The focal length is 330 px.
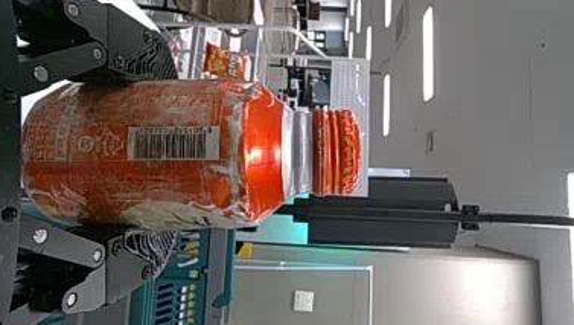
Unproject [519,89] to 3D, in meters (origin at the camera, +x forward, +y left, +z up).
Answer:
(2.422, -1.774, 0.557)

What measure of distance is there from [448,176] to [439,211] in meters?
2.343

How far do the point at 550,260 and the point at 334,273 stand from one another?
1368 millimetres

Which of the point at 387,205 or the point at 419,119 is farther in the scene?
the point at 419,119

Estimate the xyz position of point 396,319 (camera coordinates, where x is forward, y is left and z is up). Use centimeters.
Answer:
(215.1, -71.8, -102.7)

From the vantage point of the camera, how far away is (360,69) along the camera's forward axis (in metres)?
1.640

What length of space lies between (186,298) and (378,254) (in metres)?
1.870

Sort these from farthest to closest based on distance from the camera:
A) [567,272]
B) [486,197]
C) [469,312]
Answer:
[486,197]
[469,312]
[567,272]

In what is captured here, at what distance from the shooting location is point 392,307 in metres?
2.161

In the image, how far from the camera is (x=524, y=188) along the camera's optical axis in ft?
7.575

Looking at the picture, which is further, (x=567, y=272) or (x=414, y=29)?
(x=414, y=29)

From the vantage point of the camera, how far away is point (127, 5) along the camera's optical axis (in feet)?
2.107

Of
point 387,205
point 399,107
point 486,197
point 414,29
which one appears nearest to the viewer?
point 387,205

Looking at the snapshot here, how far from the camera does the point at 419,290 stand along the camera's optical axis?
7.068 ft

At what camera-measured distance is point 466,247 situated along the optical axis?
2.616m

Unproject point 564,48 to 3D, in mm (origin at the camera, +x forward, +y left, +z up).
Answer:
(1991, -1750, 722)

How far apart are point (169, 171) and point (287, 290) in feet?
7.455

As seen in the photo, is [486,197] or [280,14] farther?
[280,14]

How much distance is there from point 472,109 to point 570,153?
1.303 metres

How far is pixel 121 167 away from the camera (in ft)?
0.434

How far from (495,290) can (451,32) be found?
9.660ft

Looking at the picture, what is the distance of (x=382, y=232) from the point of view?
1564 millimetres

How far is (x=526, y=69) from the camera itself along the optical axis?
235.5 centimetres
